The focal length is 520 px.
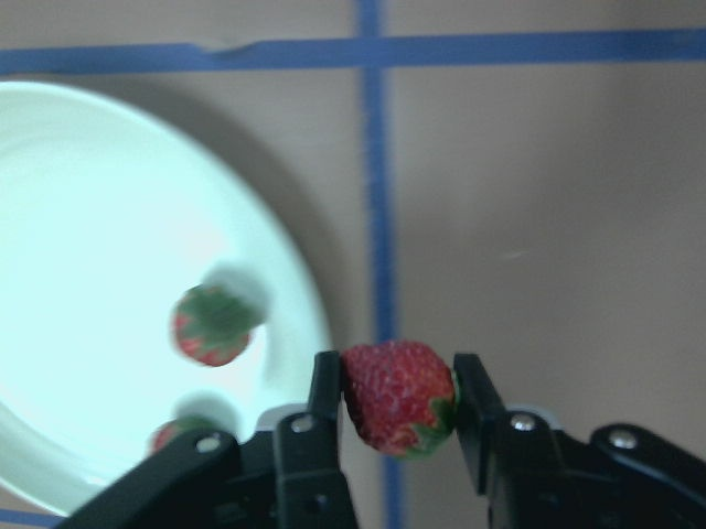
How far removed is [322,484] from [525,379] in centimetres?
14.6

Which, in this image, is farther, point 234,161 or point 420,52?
point 234,161

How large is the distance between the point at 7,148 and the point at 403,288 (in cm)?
16.8

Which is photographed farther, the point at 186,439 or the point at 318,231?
the point at 318,231

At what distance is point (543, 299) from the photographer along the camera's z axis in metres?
0.201

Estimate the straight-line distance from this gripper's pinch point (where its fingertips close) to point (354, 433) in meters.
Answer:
0.082

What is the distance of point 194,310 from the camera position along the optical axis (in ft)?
0.686

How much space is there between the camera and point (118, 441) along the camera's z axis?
0.799 ft

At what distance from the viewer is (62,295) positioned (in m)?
0.227

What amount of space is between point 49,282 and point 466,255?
0.180 meters

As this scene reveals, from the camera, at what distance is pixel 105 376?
23.7 cm

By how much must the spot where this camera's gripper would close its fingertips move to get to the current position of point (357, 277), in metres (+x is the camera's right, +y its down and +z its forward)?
(-0.013, -0.033, 0.050)

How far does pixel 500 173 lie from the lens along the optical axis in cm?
18.9

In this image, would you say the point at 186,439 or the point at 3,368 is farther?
the point at 3,368

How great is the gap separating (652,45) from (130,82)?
186 millimetres

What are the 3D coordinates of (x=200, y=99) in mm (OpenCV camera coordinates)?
(-61, -62, 195)

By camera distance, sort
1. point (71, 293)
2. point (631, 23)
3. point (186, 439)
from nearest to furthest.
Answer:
point (186, 439) → point (631, 23) → point (71, 293)

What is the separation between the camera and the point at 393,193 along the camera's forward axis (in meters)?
0.196

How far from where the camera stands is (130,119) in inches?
7.67

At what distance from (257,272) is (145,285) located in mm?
49

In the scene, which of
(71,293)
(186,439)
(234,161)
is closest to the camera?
(186,439)

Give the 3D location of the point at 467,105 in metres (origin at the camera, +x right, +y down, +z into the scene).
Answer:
(0.037, -0.056, 0.183)

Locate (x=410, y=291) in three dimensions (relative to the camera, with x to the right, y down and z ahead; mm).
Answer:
(20, 12, 208)

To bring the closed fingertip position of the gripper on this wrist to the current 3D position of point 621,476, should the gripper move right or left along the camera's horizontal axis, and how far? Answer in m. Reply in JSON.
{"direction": "right", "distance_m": 0.038}

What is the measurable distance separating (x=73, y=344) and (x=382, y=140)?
167mm

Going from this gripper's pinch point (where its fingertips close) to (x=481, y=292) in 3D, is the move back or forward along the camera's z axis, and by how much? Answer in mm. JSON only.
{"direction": "forward", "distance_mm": 45}

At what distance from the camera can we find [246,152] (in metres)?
0.199
